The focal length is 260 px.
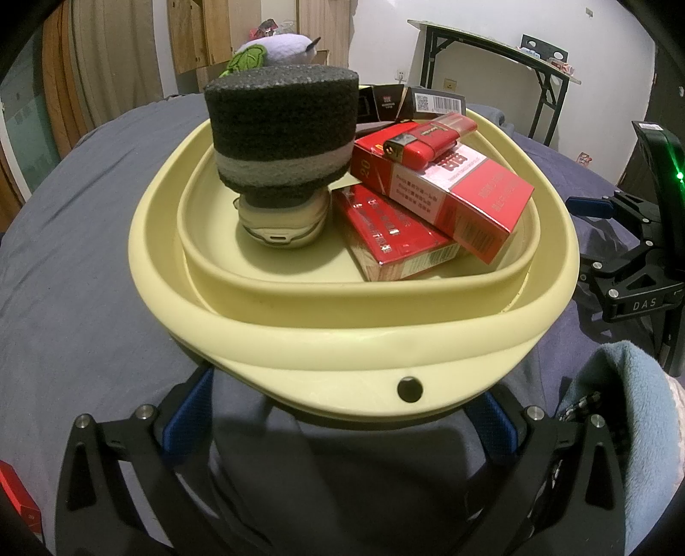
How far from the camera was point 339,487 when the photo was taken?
0.255 feet

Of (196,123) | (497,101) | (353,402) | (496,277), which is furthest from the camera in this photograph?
(497,101)

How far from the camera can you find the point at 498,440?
0.06 m

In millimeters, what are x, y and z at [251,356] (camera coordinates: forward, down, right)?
(67, 18, -24)

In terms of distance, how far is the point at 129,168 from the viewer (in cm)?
19.9

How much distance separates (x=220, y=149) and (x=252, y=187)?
0.070 ft

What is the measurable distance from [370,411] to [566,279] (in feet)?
0.30

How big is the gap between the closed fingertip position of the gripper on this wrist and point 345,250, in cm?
5.5

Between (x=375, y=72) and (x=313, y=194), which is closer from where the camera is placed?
(x=313, y=194)

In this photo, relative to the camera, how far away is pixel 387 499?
0.07m

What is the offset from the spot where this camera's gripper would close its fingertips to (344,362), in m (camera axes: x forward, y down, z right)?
(-0.065, -0.016, 0.001)

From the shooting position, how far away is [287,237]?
0.12 metres

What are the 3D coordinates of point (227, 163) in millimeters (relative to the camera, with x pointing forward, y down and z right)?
(90, -50, -45)

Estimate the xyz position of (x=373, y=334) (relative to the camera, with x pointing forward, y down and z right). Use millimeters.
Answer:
(66, 12, 8)

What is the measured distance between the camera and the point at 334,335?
6.6 cm

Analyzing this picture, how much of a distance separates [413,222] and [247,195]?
75 millimetres

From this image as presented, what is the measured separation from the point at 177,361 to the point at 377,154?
0.451ft

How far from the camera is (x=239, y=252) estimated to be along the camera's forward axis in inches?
5.39

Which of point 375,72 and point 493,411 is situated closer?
point 493,411

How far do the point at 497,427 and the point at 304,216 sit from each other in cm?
11.3

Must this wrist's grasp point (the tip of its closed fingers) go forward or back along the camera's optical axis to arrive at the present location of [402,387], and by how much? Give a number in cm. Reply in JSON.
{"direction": "back", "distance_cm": 6.6}

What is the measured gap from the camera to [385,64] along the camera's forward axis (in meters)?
1.40

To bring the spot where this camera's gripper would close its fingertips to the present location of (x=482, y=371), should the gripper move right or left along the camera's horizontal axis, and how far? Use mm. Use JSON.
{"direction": "right", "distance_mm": 41}

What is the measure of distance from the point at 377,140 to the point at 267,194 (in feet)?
0.20

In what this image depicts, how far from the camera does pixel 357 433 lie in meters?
0.09

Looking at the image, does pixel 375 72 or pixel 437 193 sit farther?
pixel 375 72

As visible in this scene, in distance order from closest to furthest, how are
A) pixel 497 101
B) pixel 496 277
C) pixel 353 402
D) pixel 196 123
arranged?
pixel 353 402 → pixel 496 277 → pixel 196 123 → pixel 497 101
